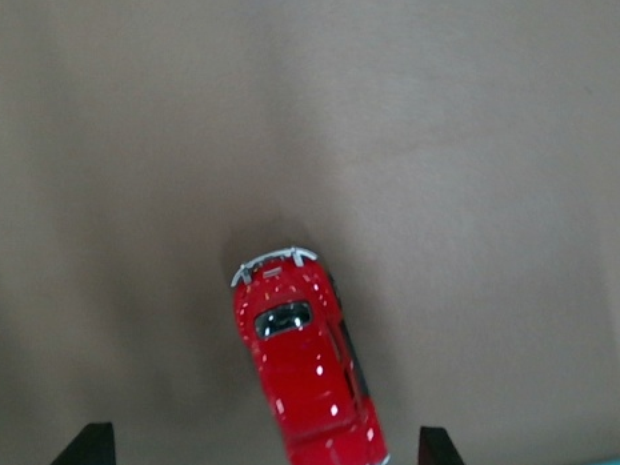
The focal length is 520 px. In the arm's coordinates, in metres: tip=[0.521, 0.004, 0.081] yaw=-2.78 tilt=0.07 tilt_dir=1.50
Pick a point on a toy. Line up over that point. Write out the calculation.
Toy: pixel (290, 316)
Spot straight below the gripper: (281, 379)
Gap right in the image ≈ 0.004 m
Gap up in the image ≈ 0.025 m
Image right, in the arm's axes = (cos(yaw), sin(yaw)) = (cos(-2.78), sin(-2.78)) = (-0.935, -0.354)
Image up, in the arm's axes = (-sin(yaw), cos(yaw)) = (0.354, -0.935)
Move = gap right × image right + gap up × image up = 0.004 × (-0.935, -0.354) + 0.025 × (0.354, -0.935) = (0.005, -0.025) m
Target = tip + move = (0.521, 0.004) + (0.005, -0.025) = (0.526, -0.021) m
Distance to move = √(0.005² + (-0.025)²) = 0.025 m
Lined up before moving (within 0.02 m)? 0.025 ≥ 0.02, so no
